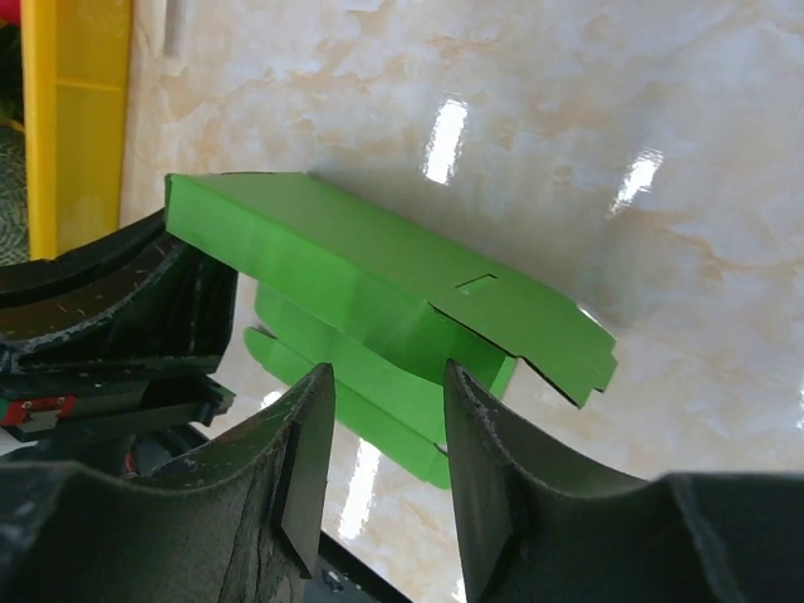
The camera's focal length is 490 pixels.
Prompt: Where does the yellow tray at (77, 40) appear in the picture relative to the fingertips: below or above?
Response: Above

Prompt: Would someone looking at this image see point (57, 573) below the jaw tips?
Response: Yes

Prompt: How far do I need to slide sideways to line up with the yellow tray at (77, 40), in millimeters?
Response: Left 184 millimeters

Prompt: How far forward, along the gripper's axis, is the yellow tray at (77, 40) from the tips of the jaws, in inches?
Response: Approx. 8.7 inches

